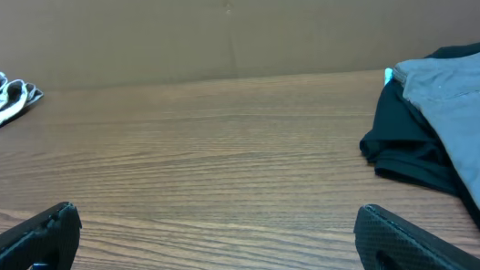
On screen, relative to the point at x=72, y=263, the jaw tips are higher.
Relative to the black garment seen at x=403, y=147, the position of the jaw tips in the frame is lower.
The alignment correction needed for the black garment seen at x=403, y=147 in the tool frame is 21.1 centimeters to the right and 10.6 centimeters down.
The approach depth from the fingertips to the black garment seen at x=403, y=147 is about 21.7 centimeters.
